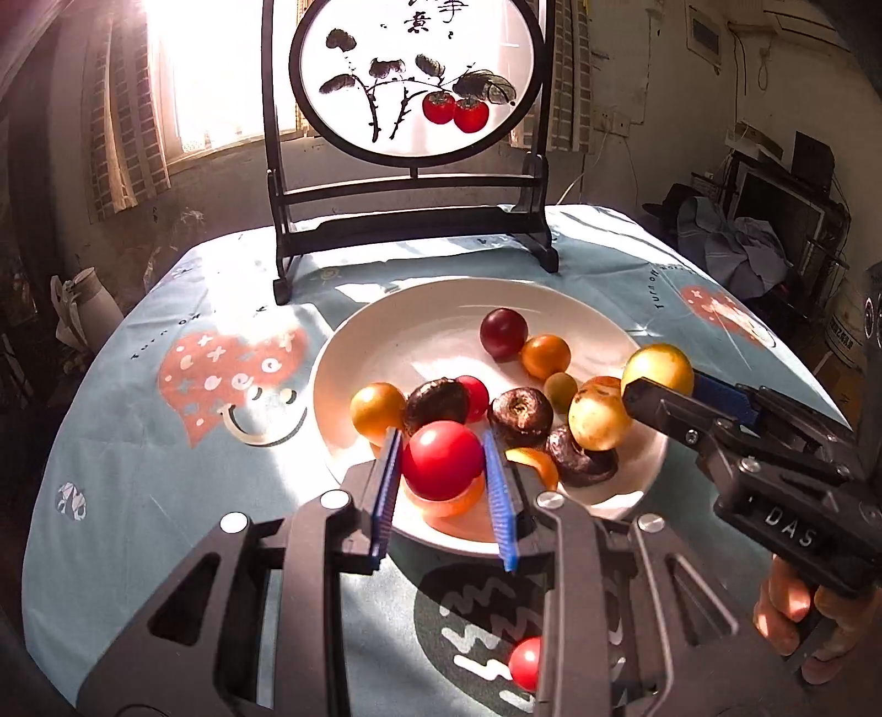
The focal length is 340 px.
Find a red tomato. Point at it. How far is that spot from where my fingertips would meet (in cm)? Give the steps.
Where the fingertips would meet: at (440, 438), depth ≈ 13.1 cm
Red tomato: at (442, 459), depth ≈ 10.8 cm
Forward = object depth - fingertip depth = 10.8 - 13.1 = -2.3 cm
Right of the fingertips ≈ 0.1 cm
Down from the fingertips ≈ 0.1 cm
Total distance = √(forward² + right² + down²) = √((-2.3)² + 0.1² + 0.1²) = 2.3 cm
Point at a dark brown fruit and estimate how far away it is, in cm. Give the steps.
Location: (442, 399)
Opposite edges: (404, 411), (468, 397)
Size in the image = √((468 - 404)² + (411 - 397)²) = 66 px
Real size ≈ 3.8 cm
Distance from the camera = focal length · real size / size in the image = 340 · 3.8 / 66 = 19.6 cm
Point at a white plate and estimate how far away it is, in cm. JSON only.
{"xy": [418, 335], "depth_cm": 29.9}
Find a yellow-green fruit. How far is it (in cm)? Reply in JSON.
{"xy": [561, 386], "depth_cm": 22.6}
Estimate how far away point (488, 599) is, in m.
0.14
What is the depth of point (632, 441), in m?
0.20
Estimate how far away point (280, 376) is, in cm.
26.1
